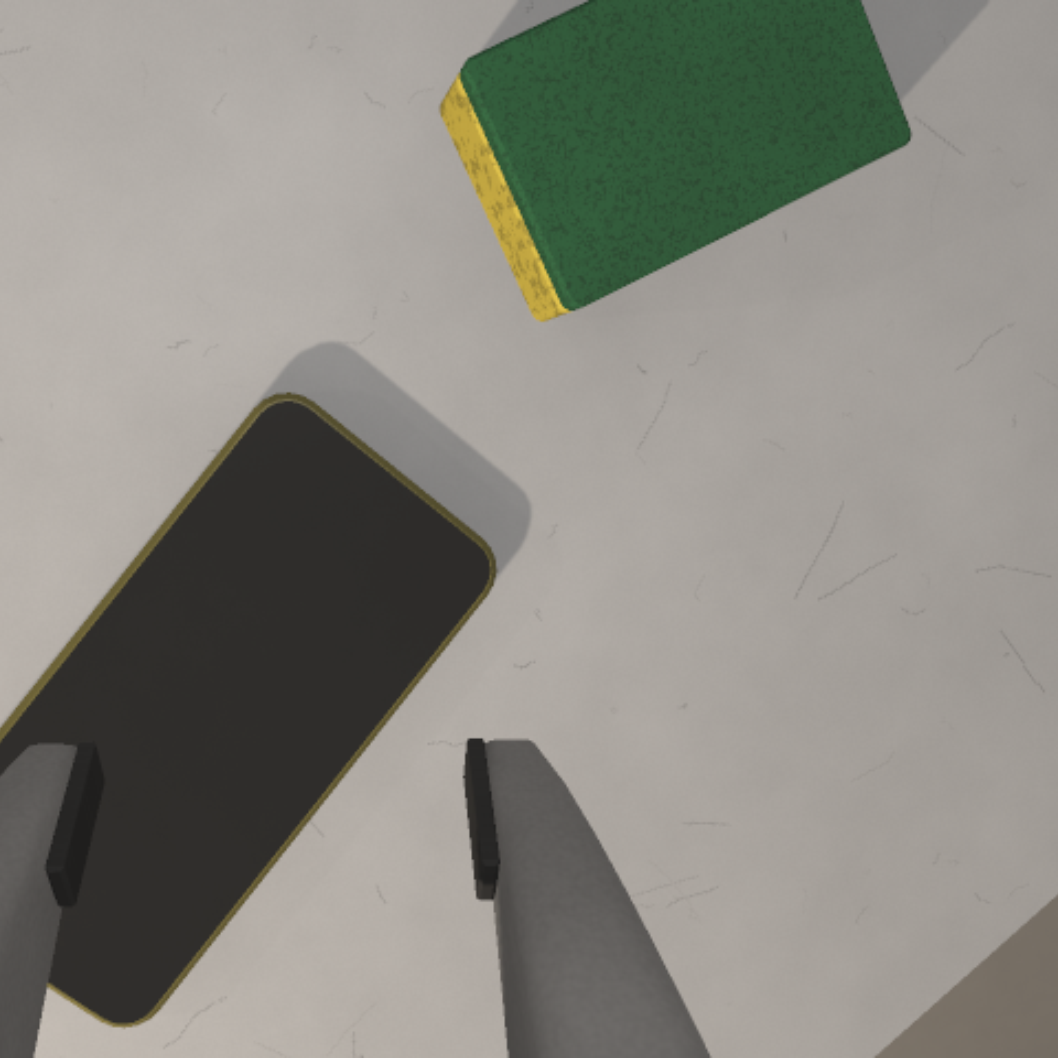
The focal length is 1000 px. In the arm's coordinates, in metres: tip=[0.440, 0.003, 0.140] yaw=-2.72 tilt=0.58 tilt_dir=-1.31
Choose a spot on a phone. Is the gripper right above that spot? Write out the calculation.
Phone: pixel (232, 691)
Spot straight below the gripper: (269, 618)
Error right in the picture ≈ -0.009 m
Error up in the picture ≈ -0.017 m
Picture right, in the arm's axes = (cos(yaw), sin(yaw)) = (cos(-2.72), sin(-2.72)) = (-0.912, -0.409)
Picture up, in the arm's axes = (-sin(yaw), cos(yaw)) = (0.409, -0.912)
Move = error right × picture right + error up × picture up = -0.009 × (-0.912, -0.409) + (-0.017) × (0.409, -0.912) = (0.001, 0.019) m
New position = tip + move = (0.440, 0.003) + (0.001, 0.019) = (0.441, 0.022) m
Length of the move = √(0.001² + 0.019²) = 0.019 m
Lined up (within 0.02 m)? 0.019 < 0.02, so yes
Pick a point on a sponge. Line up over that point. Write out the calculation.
Sponge: pixel (662, 131)
Spot straight below the gripper: (269, 618)
Error right in the picture ≈ 0.086 m
Error up in the picture ≈ 0.109 m
Picture right, in the arm's axes = (cos(yaw), sin(yaw)) = (cos(-2.72), sin(-2.72)) = (-0.912, -0.409)
Picture up, in the arm's axes = (-sin(yaw), cos(yaw)) = (0.409, -0.912)
Move = error right × picture right + error up × picture up = 0.086 × (-0.912, -0.409) + 0.109 × (0.409, -0.912) = (-0.034, -0.135) m
New position = tip + move = (0.440, 0.003) + (-0.034, -0.135) = (0.406, -0.132) m
Length of the move = √((-0.034)² + (-0.135)²) = 0.139 m
Lined up before the move (within 0.02 m)? 0.139 ≥ 0.02, so no
